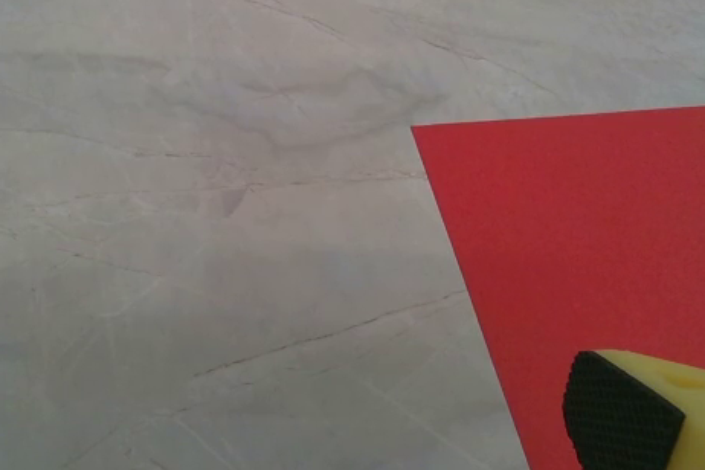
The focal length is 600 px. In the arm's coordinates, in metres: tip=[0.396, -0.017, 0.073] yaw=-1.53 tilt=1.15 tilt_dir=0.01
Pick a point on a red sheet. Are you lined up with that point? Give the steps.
Red sheet: pixel (606, 231)
Going straight down, the gripper lands at: (255, 468)
Gap right in the image ≈ 0.105 m
Gap up in the image ≈ 0.064 m
Image right, in the arm's axes = (cos(yaw), sin(yaw)) = (cos(-1.53), sin(-1.53)) = (0.041, -0.999)
Image up, in the arm's axes = (-sin(yaw), cos(yaw)) = (0.999, 0.041)
Move = gap right × image right + gap up × image up = 0.105 × (0.041, -0.999) + 0.064 × (0.999, 0.041) = (0.068, -0.102) m
Goal = tip + move = (0.396, -0.017) + (0.068, -0.102) = (0.464, -0.119) m
Length of the move = √(0.068² + (-0.102)²) = 0.123 m
Lined up (within 0.02 m)? 0.123 ≥ 0.02, so no
